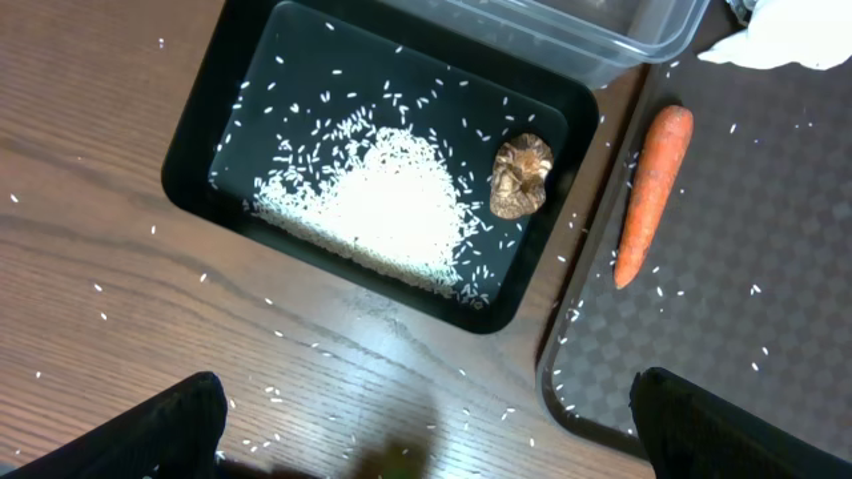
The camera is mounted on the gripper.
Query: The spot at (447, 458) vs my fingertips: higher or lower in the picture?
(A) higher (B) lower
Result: (B)
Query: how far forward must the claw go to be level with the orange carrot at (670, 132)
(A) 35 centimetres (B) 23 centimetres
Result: (B)
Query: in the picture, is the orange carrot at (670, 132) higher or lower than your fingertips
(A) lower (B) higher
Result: (B)
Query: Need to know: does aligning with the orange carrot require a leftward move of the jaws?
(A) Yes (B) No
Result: (B)
